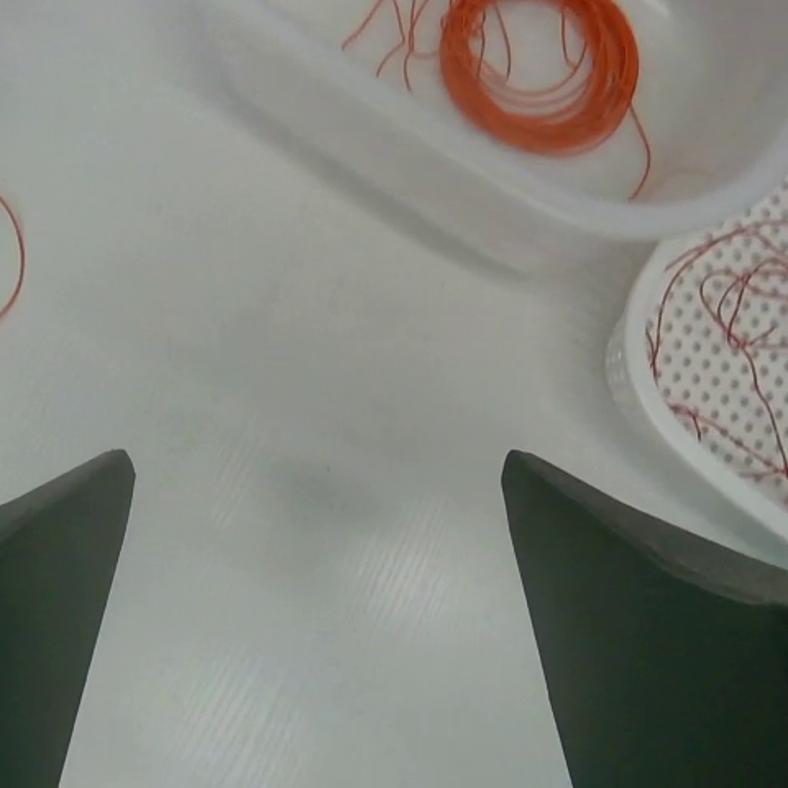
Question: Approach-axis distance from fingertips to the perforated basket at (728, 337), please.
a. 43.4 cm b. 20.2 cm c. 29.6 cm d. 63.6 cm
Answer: b.

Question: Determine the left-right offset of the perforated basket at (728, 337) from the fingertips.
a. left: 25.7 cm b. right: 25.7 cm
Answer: b.

